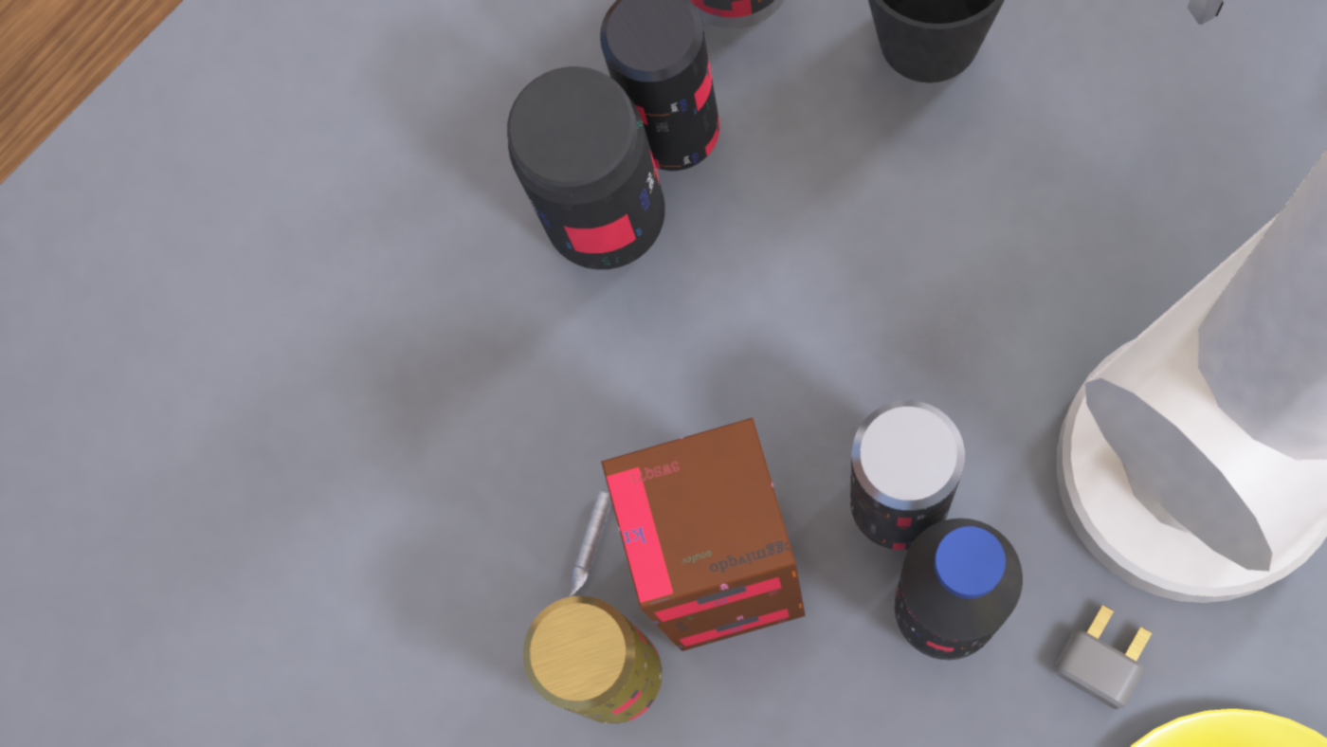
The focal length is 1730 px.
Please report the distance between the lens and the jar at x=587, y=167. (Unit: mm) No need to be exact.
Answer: 863 millimetres
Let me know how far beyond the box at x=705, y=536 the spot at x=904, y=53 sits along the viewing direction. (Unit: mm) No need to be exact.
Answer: 213 millimetres
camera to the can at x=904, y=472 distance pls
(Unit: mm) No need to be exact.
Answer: 810 millimetres
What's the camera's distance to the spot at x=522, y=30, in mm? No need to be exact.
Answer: 1034 millimetres
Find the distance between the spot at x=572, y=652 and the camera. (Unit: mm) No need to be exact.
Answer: 805 millimetres
